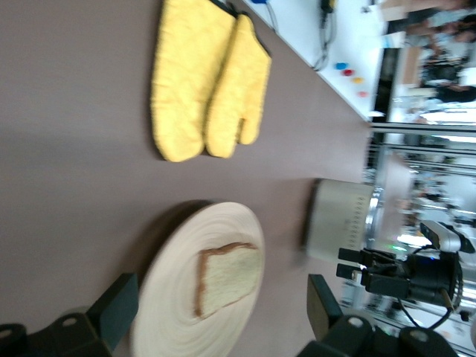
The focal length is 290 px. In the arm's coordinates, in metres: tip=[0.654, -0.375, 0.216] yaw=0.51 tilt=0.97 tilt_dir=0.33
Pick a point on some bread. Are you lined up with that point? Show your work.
Bread: pixel (228, 268)
Spot straight below the gripper: (48, 217)
Gap right in the picture ~ 0.274 m
Gap up in the picture ~ -0.186 m
Picture right, in the arm's axes = (cos(yaw), sin(yaw)) = (cos(0.51), sin(0.51)) = (0.873, 0.488)
Picture up, in the arm's axes = (-sin(yaw), cos(yaw)) = (-0.488, 0.873)
Move = gap right * picture right + gap up * picture up = 0.274 * (0.873, 0.488) + (-0.186) * (-0.488, 0.873) = (0.330, -0.029) m
New position = tip + move = (0.654, -0.375) + (0.330, -0.029) = (0.984, -0.404) m
Distance to move = sqrt(0.330**2 + (-0.029)**2) = 0.331 m
Lined up (within 0.02 m)? 0.331 >= 0.02, so no
